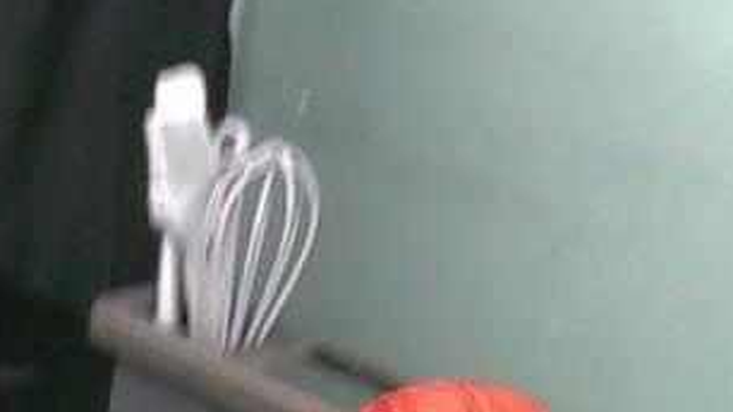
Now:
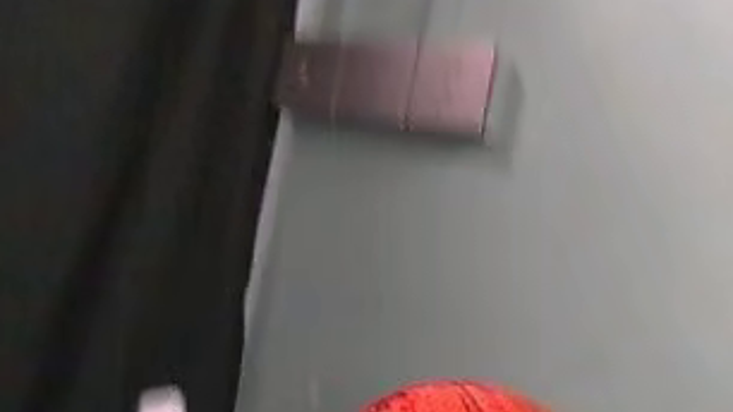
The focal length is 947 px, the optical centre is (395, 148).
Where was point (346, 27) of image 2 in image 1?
out of view
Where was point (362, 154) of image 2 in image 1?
out of view
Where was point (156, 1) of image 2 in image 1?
out of view
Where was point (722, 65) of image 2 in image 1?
out of view
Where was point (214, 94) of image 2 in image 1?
out of view
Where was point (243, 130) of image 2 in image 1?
out of view
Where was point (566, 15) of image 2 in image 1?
out of view
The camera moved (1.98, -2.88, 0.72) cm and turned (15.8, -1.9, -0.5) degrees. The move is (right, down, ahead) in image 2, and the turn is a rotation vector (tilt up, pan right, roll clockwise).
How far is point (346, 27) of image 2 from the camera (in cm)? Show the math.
In image 1: out of view, so can't triangulate
Depth by eye ~ 104.4 cm
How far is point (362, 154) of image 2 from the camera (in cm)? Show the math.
In image 1: out of view, so can't triangulate
Depth by eye ~ 100.5 cm
